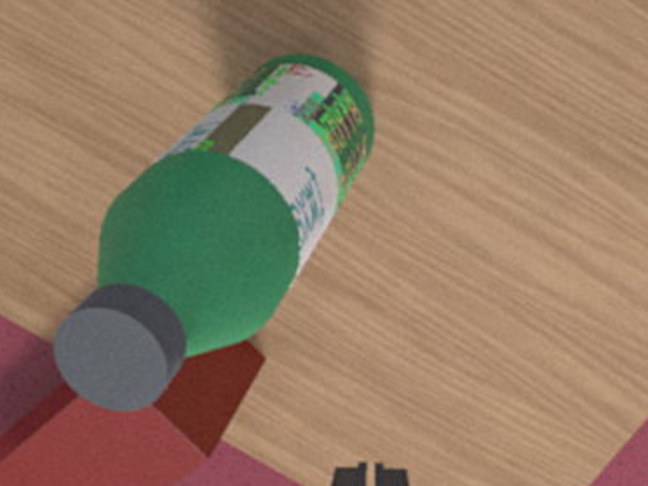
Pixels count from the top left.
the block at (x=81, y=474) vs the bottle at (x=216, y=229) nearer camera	the bottle
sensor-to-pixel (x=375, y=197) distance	43 centimetres
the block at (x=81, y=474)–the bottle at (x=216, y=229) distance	18 centimetres
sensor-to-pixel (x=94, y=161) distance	45 centimetres
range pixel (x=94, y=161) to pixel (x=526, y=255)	19 centimetres
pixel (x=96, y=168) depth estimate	45 centimetres
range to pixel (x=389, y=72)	40 centimetres
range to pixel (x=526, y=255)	42 centimetres
